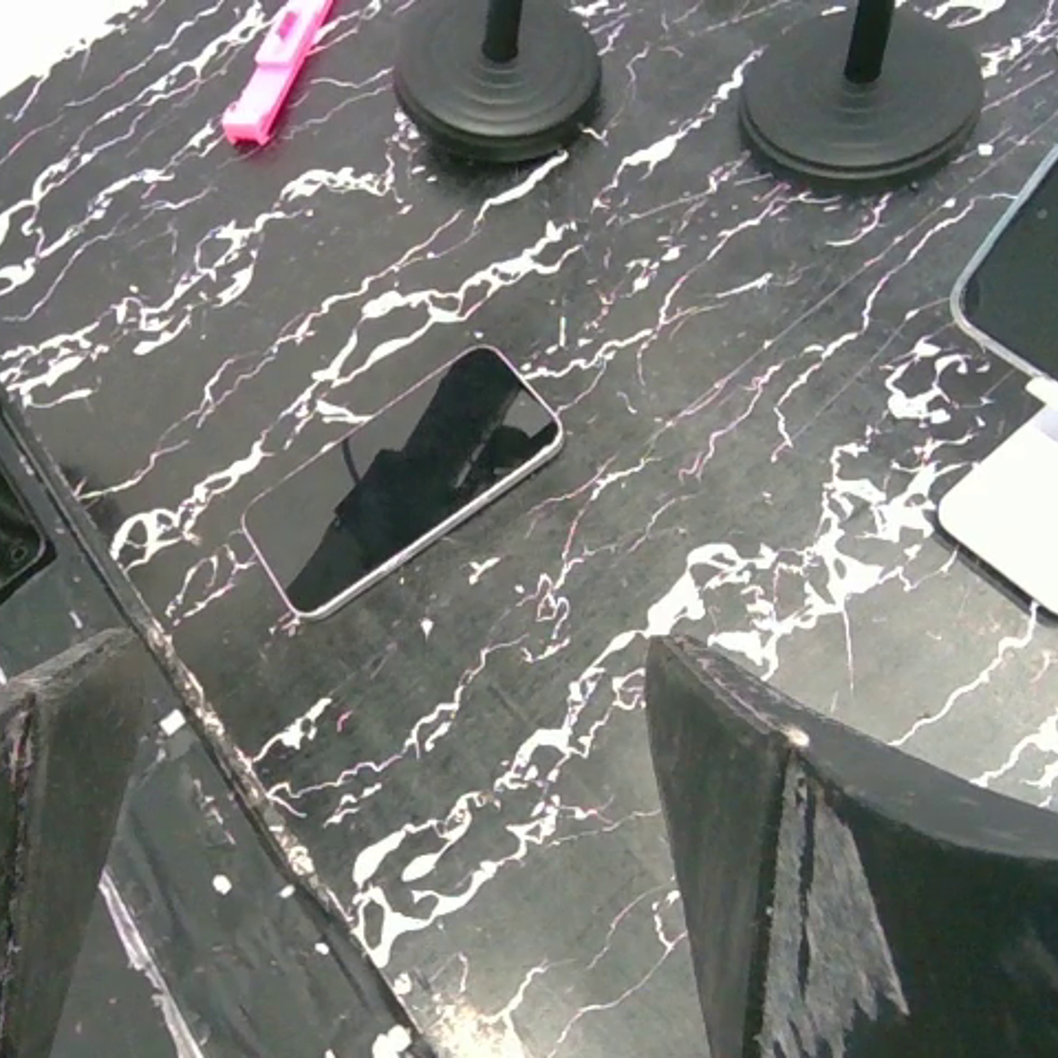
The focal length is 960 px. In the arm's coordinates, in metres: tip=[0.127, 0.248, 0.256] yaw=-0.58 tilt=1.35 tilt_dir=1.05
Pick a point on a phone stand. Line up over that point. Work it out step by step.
Phone stand: pixel (862, 87)
Spot straight below the gripper: (578, 866)
Gap right in the image ≈ 0.167 m
Gap up in the image ≈ 0.347 m
Image right, in the arm's axes = (cos(yaw), sin(yaw)) = (cos(-0.58), sin(-0.58)) = (0.836, -0.548)
Image up, in the arm's axes = (-sin(yaw), cos(yaw)) = (0.548, 0.836)
Move = gap right · image right + gap up · image up = 0.167 · (0.836, -0.548) + 0.347 · (0.548, 0.836) = (0.330, 0.199) m
New position = tip + move = (0.127, 0.248) + (0.330, 0.199) = (0.457, 0.447) m
Length of the move = √(0.330² + 0.199²) = 0.385 m
Lined up to begin with (within 0.02 m)? 0.385 ≥ 0.02, so no
